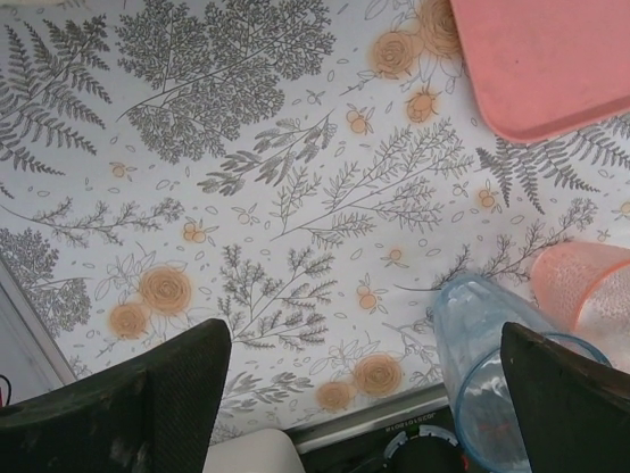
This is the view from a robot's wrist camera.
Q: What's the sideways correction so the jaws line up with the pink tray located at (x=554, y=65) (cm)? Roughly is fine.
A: 13 centimetres to the right
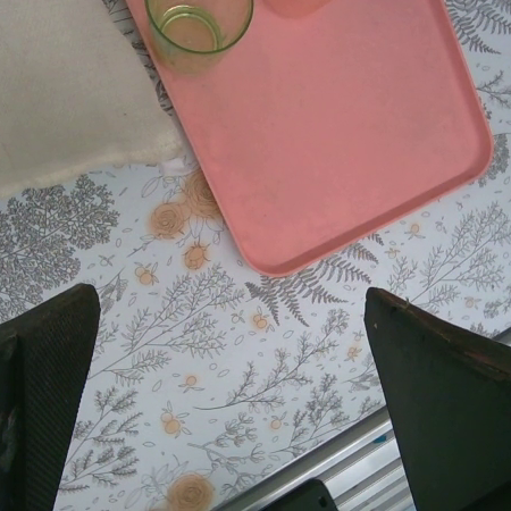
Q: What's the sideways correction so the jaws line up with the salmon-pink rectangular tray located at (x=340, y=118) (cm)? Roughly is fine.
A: 10 centimetres to the right
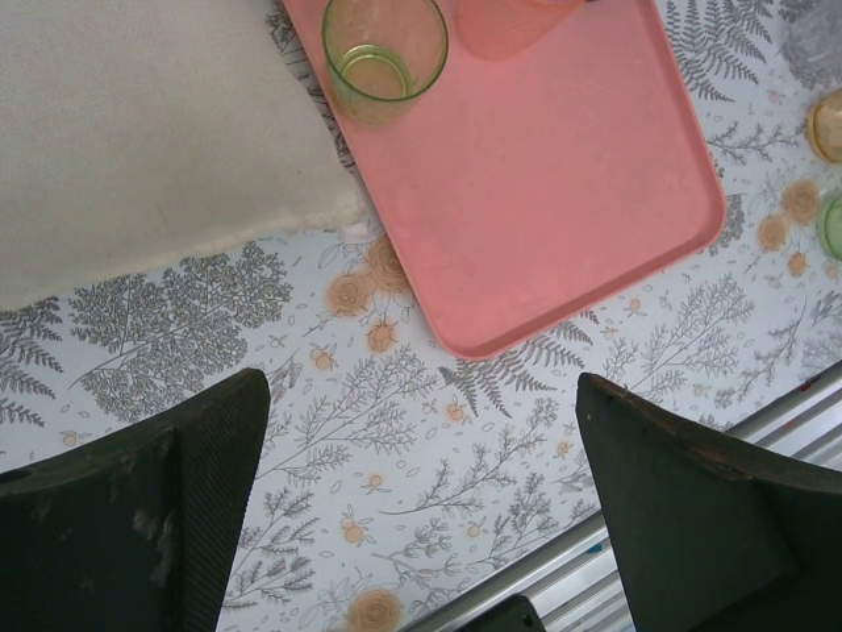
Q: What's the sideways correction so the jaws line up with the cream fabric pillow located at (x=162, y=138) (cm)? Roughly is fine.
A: 12 centimetres to the left
